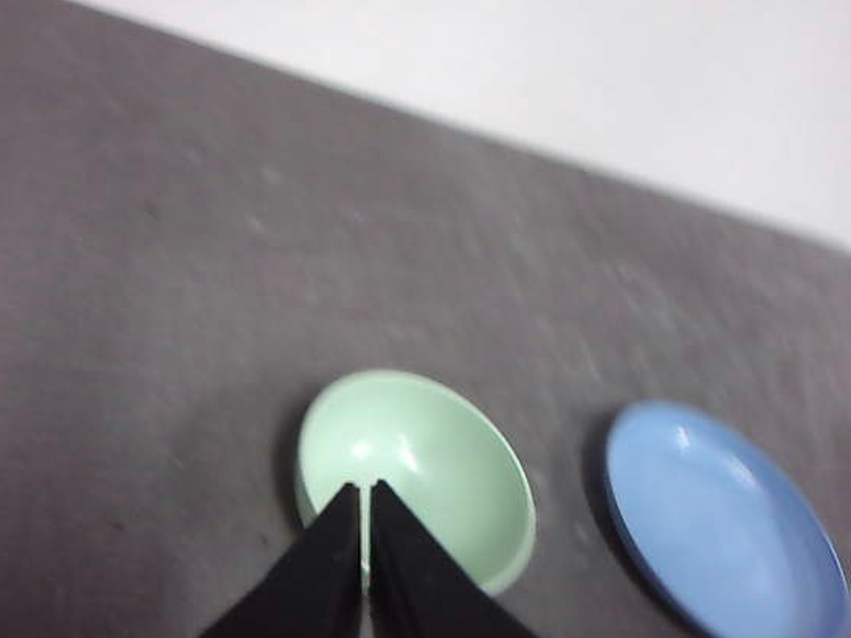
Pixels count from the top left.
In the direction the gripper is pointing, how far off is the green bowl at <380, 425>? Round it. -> It's 11 in.
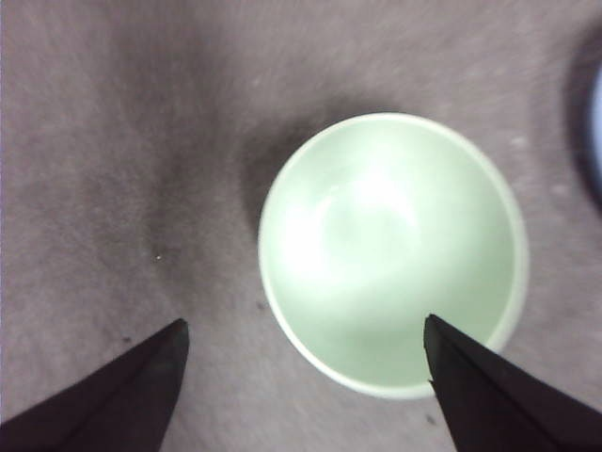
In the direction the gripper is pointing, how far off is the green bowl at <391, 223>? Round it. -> It's 6 in.
